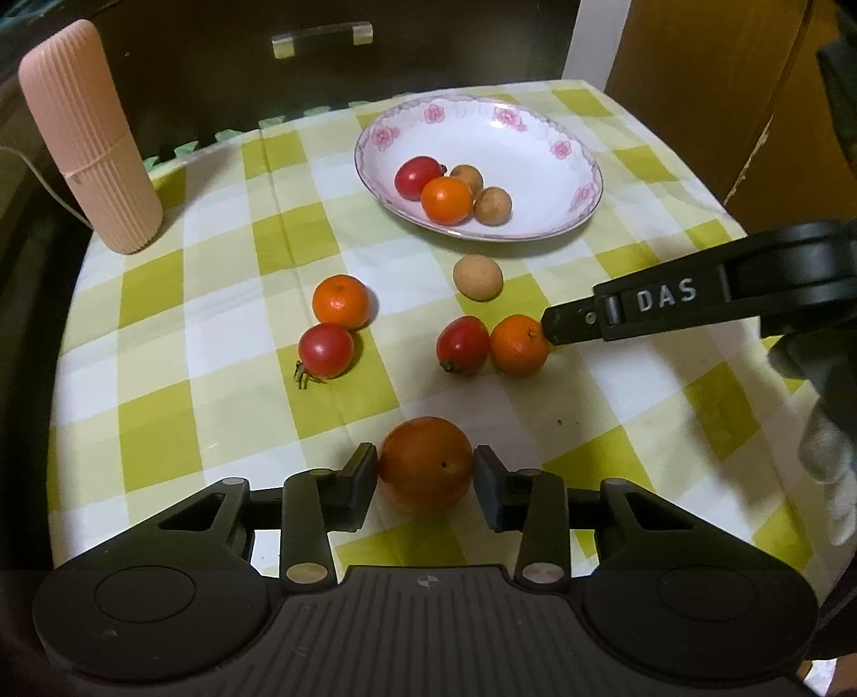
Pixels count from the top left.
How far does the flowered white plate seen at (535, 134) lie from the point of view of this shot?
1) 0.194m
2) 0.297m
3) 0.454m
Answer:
2)
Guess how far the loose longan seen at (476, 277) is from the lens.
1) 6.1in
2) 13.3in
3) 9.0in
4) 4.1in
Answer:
3)
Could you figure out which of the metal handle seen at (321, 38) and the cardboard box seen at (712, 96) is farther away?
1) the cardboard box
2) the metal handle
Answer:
1)
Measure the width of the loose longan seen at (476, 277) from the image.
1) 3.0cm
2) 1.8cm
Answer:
1)
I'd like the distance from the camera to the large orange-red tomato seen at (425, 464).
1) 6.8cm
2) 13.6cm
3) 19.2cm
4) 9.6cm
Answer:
2)
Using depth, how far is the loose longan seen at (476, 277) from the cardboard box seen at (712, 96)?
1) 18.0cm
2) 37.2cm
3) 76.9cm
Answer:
3)
